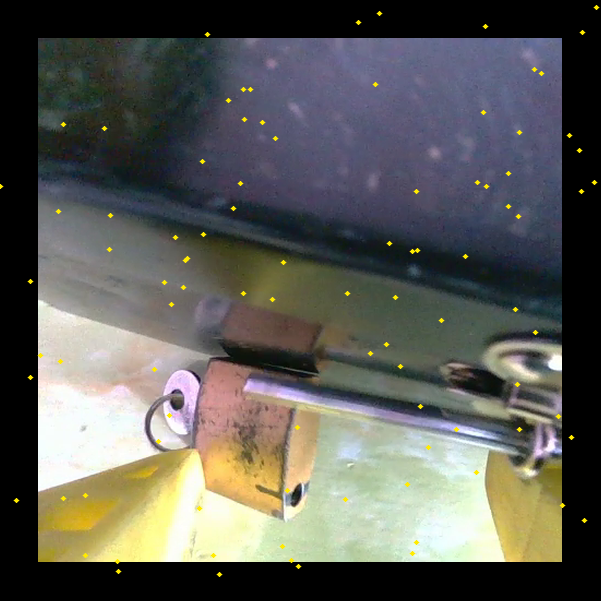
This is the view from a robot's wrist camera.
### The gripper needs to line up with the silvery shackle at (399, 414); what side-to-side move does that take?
The off-center distance of the silvery shackle at (399, 414) from the gripper centerline is 0.3 in to the right.

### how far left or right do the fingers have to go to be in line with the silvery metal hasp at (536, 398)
The lateral offset of the silvery metal hasp at (536, 398) from the gripper fingertips is 0.9 in to the right.

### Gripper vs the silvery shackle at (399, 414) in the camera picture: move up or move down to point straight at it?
In my own camera frame, to point at the silvery shackle at (399, 414) I have to go up.

